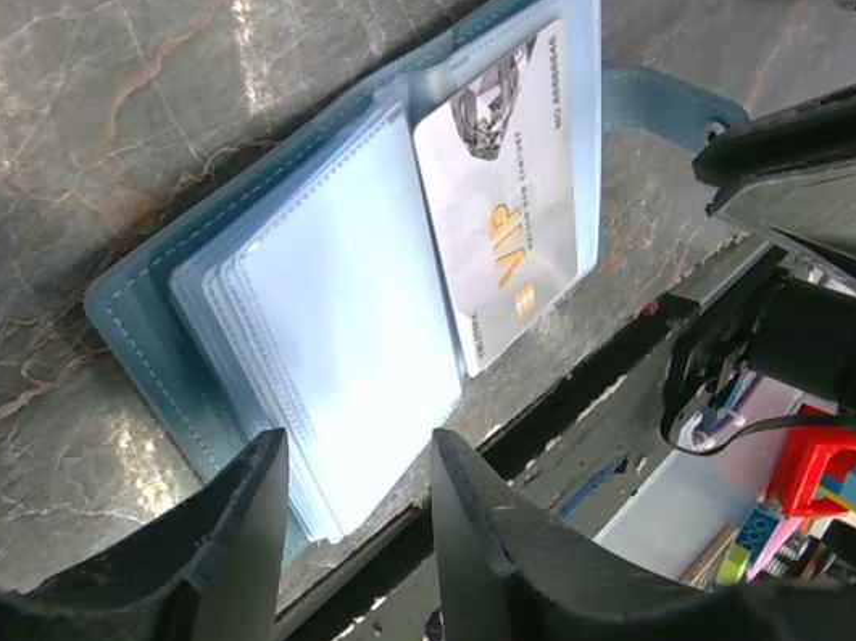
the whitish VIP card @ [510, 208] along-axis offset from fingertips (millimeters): 67
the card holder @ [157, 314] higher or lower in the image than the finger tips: higher
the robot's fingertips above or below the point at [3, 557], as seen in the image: above
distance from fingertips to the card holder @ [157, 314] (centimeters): 4.9
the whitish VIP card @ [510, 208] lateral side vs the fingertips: right
